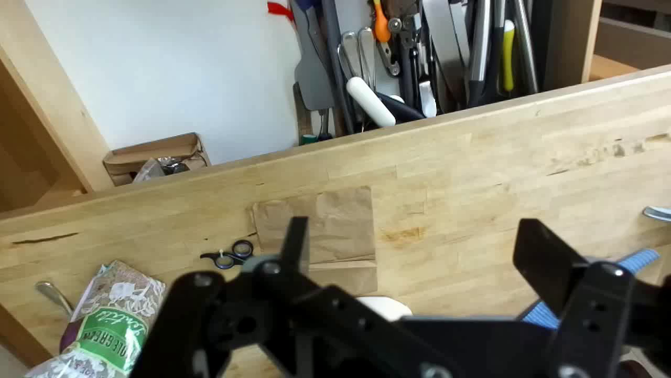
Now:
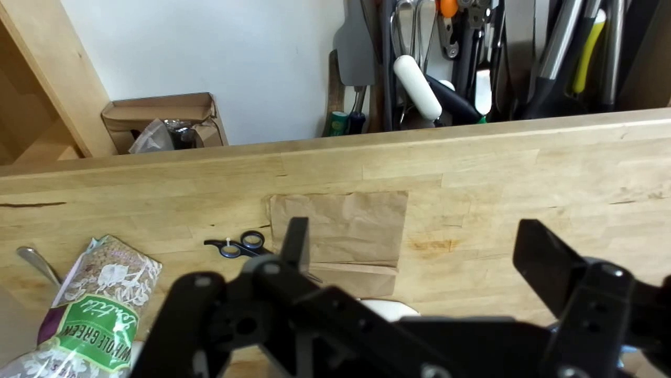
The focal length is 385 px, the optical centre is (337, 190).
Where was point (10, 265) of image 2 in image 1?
[29, 302]
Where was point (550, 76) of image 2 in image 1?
[479, 78]
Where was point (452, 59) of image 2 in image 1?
[396, 76]
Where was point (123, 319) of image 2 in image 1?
[134, 327]
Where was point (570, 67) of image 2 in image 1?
[496, 70]
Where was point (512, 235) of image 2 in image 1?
[472, 218]
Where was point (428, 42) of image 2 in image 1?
[373, 65]
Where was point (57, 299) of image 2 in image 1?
[75, 315]
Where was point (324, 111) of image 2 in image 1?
[296, 135]
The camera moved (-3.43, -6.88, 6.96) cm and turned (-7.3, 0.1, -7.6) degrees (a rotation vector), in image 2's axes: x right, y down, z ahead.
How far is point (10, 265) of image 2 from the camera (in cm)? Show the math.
In image 1: (29, 302)
Lens distortion: small
With the camera's turn undone = (29, 302) rotated by (7.3, -0.1, 7.6) degrees = (26, 210)
Parallax in y = 210 - 265 = -55 px
Pixels from centre = 210 - 190 = 20 px
Depth = (focal length · move down - pixels from centre · move ahead) / parallax = (385 · (-6.88) - 20 · 6.96) / (-55) = (-2648.8 - 139.2) / (-55) = -2788 / (-55) = 50.7 cm
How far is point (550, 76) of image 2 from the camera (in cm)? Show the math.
In image 1: (479, 78)
Lens distortion: small
With the camera's turn undone = (479, 78) rotated by (7.3, -0.1, 7.6) degrees = (502, 44)
Parallax in x = 502 - 550 = -48 px
Pixels from centre = 502 - 337 = 165 px
Depth = (focal length · move right - pixels from centre · move ahead) / parallax = (385 · (-3.43) - 165 · 6.96) / (-48) = (-1320.55 - 1148.4) / (-48) = -2468.95 / (-48) = 51.4 cm
